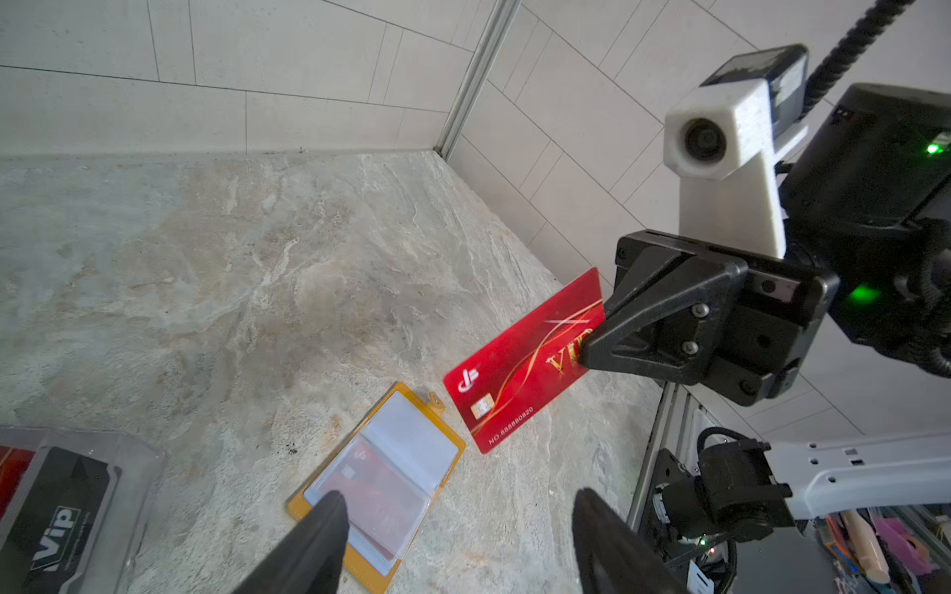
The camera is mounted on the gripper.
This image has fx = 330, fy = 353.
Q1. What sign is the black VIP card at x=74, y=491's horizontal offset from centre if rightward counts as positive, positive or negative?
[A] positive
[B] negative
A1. B

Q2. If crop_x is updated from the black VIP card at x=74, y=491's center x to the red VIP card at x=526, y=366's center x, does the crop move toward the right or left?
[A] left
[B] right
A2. B

